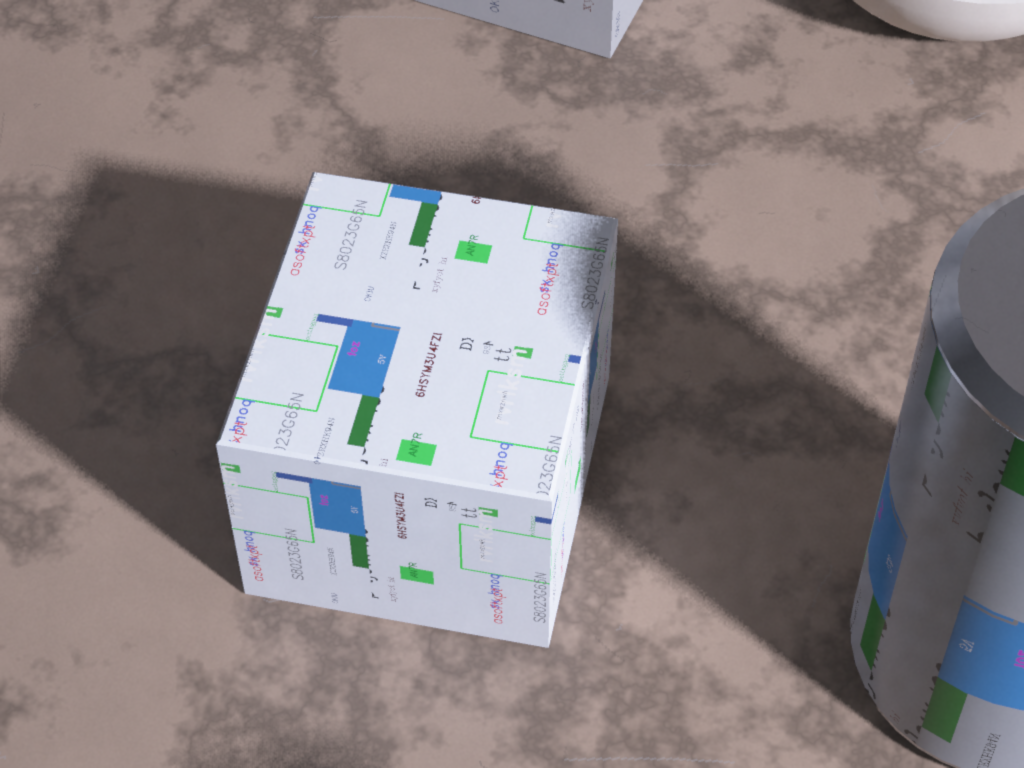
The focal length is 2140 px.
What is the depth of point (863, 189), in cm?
55.2
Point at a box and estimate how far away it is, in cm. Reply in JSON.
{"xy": [422, 407], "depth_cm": 43.6}
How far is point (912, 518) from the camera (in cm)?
40.5
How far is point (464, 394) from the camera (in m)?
0.438
